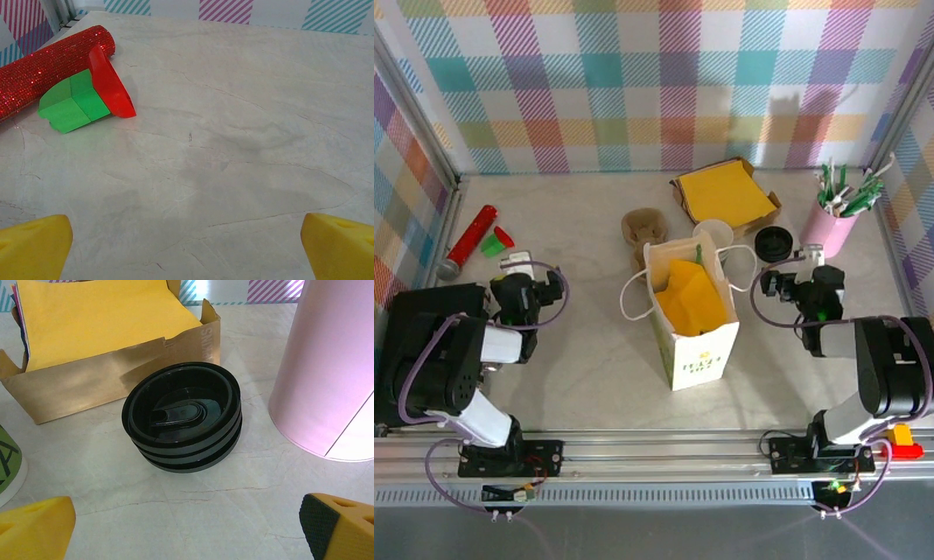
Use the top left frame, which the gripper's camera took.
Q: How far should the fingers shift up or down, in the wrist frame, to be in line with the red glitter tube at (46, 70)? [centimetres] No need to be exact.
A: 4 cm up in the tool frame.
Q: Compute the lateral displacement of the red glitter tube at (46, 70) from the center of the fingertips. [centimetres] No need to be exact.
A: Looks like 13 cm to the left.
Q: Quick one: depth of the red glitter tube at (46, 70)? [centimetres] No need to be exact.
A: 22 cm.
